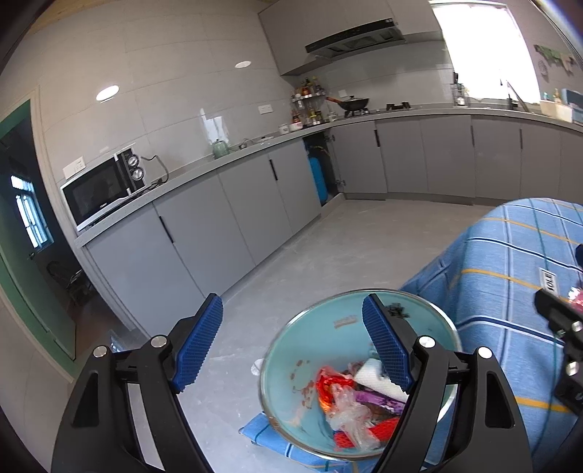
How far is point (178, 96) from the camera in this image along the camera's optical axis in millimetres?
1323

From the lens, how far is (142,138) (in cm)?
120.2

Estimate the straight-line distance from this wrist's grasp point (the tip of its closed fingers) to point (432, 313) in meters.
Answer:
0.20

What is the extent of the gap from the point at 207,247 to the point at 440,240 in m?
1.40

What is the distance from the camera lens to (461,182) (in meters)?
1.36

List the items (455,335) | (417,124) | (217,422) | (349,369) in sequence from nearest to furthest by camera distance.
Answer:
(455,335) → (349,369) → (217,422) → (417,124)

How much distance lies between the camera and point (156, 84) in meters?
1.16

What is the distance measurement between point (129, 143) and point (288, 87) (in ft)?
5.98

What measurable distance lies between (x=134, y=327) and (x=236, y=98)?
2086 mm

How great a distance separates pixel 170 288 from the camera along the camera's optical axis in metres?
1.00

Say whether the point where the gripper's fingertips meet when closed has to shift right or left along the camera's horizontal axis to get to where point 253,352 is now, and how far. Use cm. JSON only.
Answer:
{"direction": "left", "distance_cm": 18.0}

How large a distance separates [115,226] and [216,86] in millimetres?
1492

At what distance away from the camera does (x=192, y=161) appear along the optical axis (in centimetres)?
153.8

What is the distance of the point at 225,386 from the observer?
787mm

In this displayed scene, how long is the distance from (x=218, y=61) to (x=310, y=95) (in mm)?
1078

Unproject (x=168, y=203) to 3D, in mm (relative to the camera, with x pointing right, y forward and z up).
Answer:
(-593, 950, 170)

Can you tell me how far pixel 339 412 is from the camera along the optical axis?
0.811ft

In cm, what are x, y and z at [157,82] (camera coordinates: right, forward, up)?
(-102.1, 116.6, 118.7)

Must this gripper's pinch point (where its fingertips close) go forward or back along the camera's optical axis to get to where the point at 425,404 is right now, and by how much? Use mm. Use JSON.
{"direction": "back", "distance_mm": 88}

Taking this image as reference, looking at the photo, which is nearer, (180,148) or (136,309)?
(136,309)

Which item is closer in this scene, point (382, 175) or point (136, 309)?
point (136, 309)

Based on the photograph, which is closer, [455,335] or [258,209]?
[455,335]

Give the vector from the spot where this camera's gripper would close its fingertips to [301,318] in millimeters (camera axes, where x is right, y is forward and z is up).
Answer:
(12, 153, -70)

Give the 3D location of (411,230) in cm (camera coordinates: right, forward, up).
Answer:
(82.3, 140.0, 5.7)

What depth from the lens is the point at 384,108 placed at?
6.160 feet

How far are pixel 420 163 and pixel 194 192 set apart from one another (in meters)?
1.64

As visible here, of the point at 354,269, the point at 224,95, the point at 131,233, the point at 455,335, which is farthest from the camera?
the point at 224,95
